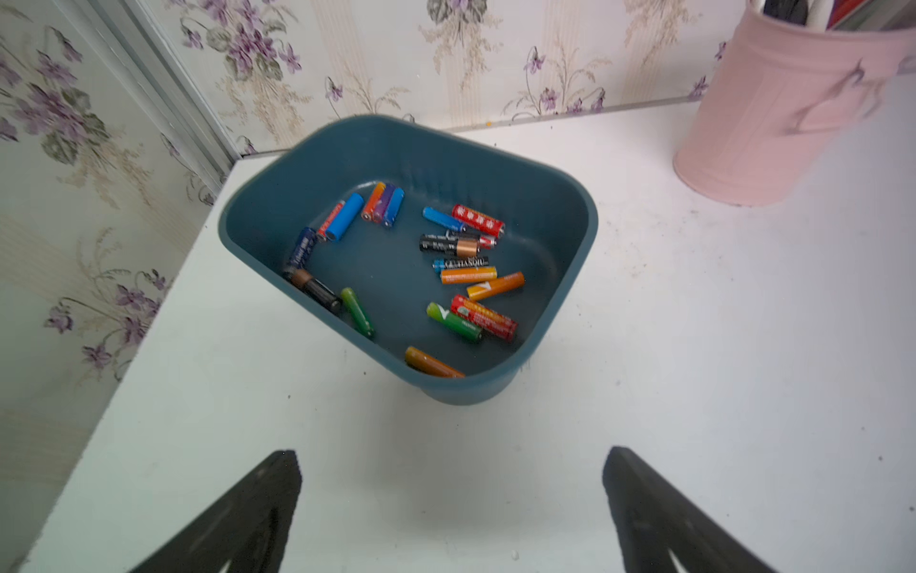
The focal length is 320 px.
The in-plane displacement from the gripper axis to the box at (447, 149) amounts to 0.6 cm left and 6.1 cm up.
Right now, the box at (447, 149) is 22.6 cm from the gripper tips.
